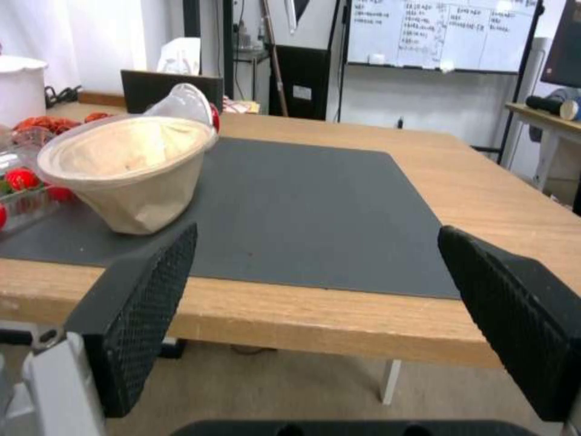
### Who's closer to the camera, the dark grey mat near (315, 205) or the surface at (188, 166)? Reply in plain English.
Of the dark grey mat near (315, 205) and the surface at (188, 166), the lower depth value goes to the surface at (188, 166).

### So how far is the surface at (278, 69) from the dark grey mat near (315, 205)? Reply in plain English.
A straight line from the surface at (278, 69) to the dark grey mat near (315, 205) would be 245.9cm long.

### Along the viewing direction, how far away is the surface at (278, 69)? Reply in plain English.
By my estimate, the surface at (278, 69) is 262.2cm from the camera.

### What is the distance between the surface at (221, 120) and the surface at (98, 310), measured point to point? Reply in plain English.
The real-world distance between the surface at (221, 120) and the surface at (98, 310) is approximately 69.8cm.

### Can you tell me whether the surface at (98, 310) or the surface at (455, 395) is closer to the camera? Reply in plain English.
In this photo, of the surface at (98, 310) and the surface at (455, 395), the one closer to the camera is the surface at (98, 310).

### In the actual world, the surface at (213, 355) is how far from the surface at (188, 166)? Reply in plain English.
The straight-line distance between the surface at (213, 355) and the surface at (188, 166) is 97.7cm.

### What's the camera's distance to the surface at (213, 355)? Reply in plain English.
The surface at (213, 355) lies at roughly 114.2cm from the camera.

